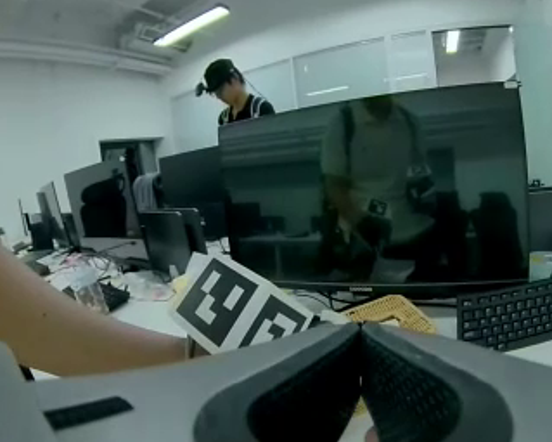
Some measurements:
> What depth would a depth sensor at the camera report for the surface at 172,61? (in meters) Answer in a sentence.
In this image, the depth of the surface at 172,61 is roughly 3.94 m.
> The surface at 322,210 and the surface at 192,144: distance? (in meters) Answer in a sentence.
From the surface at 322,210 to the surface at 192,144 it is 4.06 m.
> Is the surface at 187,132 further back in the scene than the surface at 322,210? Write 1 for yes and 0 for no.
1
